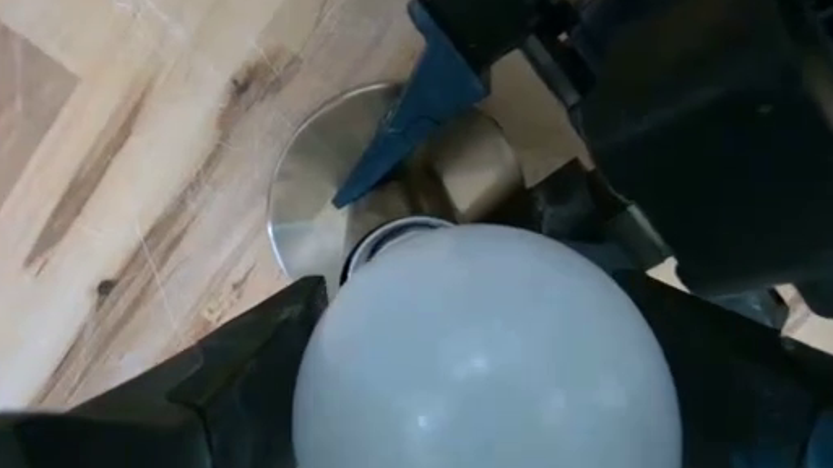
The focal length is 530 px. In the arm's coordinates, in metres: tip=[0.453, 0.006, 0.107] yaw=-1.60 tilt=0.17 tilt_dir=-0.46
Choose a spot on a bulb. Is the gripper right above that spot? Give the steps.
Bulb: at (487, 398)
Spot straight below the gripper: (466, 304)
Error right in the image ≈ -0.004 m
Error up in the image ≈ 0.004 m
Image right, in the arm's axes = (cos(yaw), sin(yaw)) = (cos(-1.60), sin(-1.60)) = (-0.029, -1.000)
Image up, in the arm's axes = (-sin(yaw), cos(yaw)) = (1.000, -0.029)
Move = error right × image right + error up × image up = -0.004 × (-0.029, -1.000) + 0.004 × (1.000, -0.029) = (0.004, 0.004) m
New position = tip + move = (0.453, 0.006) + (0.004, 0.004) = (0.457, 0.010) m
Distance to move = √(0.004² + 0.004²) = 0.006 m
Lined up (within 0.02 m)? 0.006 < 0.02, so yes
